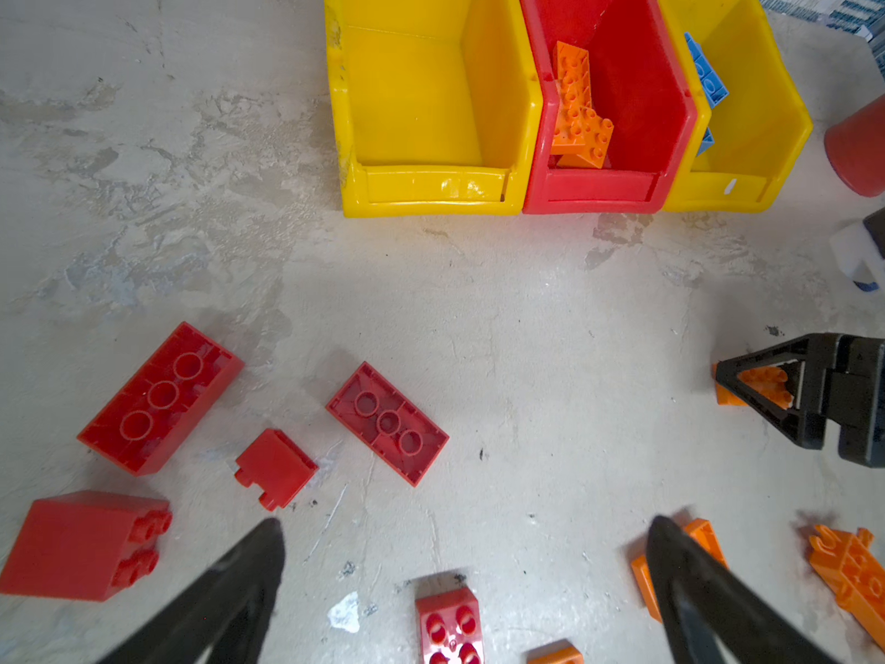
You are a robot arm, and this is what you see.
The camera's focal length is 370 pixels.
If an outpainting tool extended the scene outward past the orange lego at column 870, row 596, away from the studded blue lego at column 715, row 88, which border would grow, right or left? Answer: Right
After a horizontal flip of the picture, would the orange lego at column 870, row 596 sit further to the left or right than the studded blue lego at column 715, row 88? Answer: Left
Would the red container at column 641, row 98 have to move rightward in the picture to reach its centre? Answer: No
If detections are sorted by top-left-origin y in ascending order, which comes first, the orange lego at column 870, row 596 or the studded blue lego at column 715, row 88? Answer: The studded blue lego
